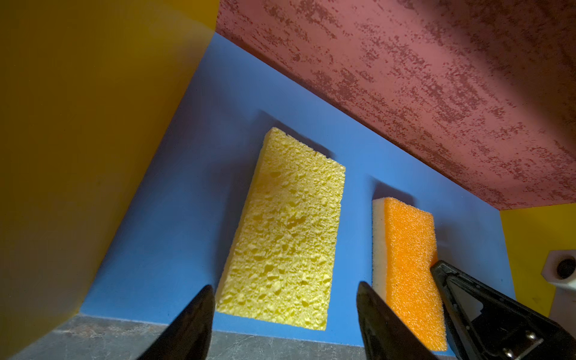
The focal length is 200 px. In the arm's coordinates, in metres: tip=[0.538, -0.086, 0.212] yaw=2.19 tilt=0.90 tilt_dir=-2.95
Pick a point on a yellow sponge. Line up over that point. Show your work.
Yellow sponge: pixel (274, 285)
Going straight down, the gripper lands at: (259, 283)
Gap right in the picture ≈ 0.011 m
Gap up in the picture ≈ -0.002 m
Picture right, in the arm's axes = (cos(yaw), sin(yaw)) = (cos(2.19), sin(2.19)) = (-0.580, 0.814)
Picture up, in the arm's axes = (-sin(yaw), cos(yaw)) = (-0.814, -0.580)
Move = gap right × picture right + gap up × picture up = 0.011 × (-0.580, 0.814) + (-0.002) × (-0.814, -0.580) = (-0.005, 0.010) m
New position = tip + move = (0.538, -0.086) + (-0.005, 0.010) = (0.533, -0.076) m
Distance to move = √((-0.005)² + 0.010²) = 0.011 m
Lined up already (within 0.02 m)? 0.011 < 0.02, so yes
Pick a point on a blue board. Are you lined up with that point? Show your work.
Blue board: pixel (166, 254)
Going straight down, the gripper lands at: (259, 283)
Gap right in the picture ≈ -0.053 m
Gap up in the picture ≈ 0.017 m
Picture right, in the arm's axes = (cos(yaw), sin(yaw)) = (cos(2.19), sin(2.19)) = (-0.580, 0.814)
Picture up, in the arm's axes = (-sin(yaw), cos(yaw)) = (-0.814, -0.580)
Move = gap right × picture right + gap up × picture up = -0.053 × (-0.580, 0.814) + 0.017 × (-0.814, -0.580) = (0.017, -0.053) m
New position = tip + move = (0.538, -0.086) + (0.017, -0.053) = (0.555, -0.139) m
Distance to move = √(0.017² + (-0.053)²) = 0.056 m
Lined up (within 0.02 m)? 0.056 ≥ 0.02, so no
